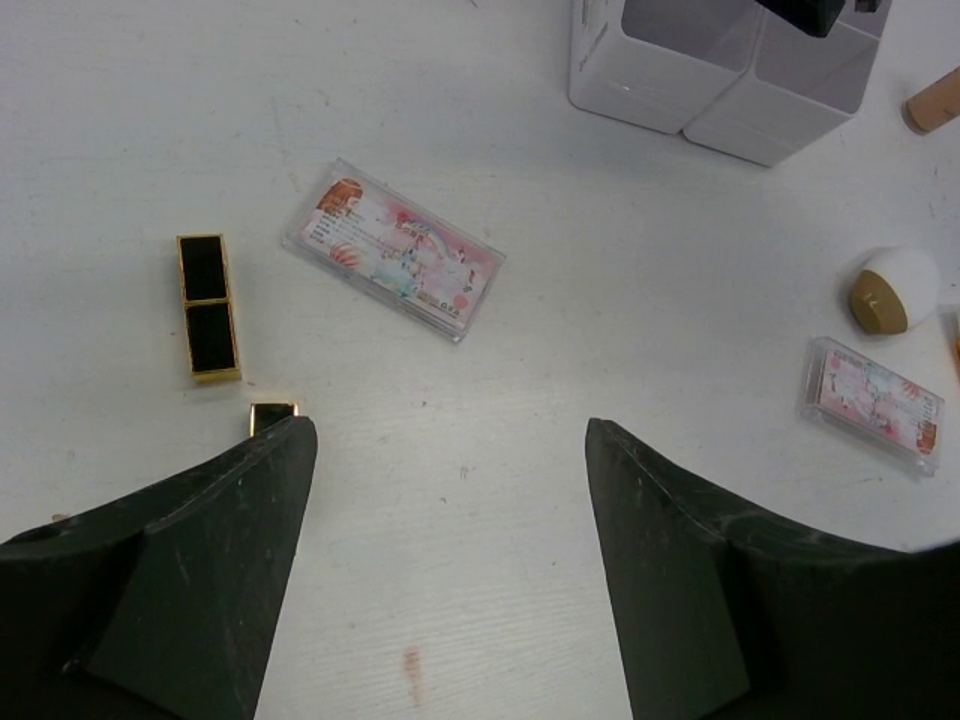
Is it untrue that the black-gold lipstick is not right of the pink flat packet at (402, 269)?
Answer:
no
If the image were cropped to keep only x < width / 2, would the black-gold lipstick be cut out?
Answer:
no
